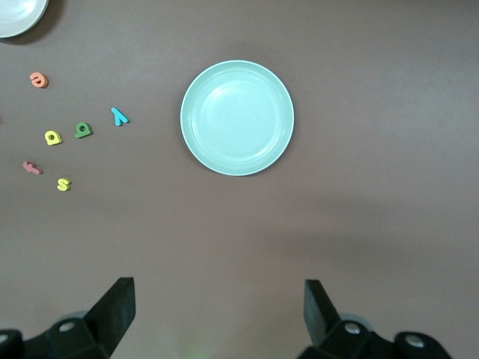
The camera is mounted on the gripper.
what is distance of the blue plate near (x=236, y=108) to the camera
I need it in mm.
520mm

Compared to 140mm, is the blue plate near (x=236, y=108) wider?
Yes

